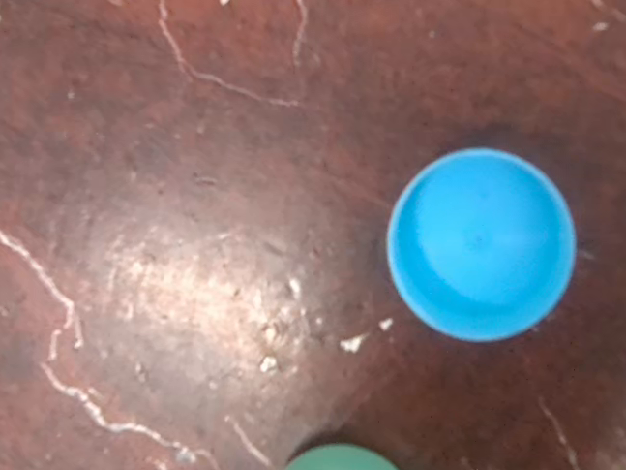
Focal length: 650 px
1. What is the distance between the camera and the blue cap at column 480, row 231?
10.1 centimeters
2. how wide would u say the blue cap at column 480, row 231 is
2.7 centimeters
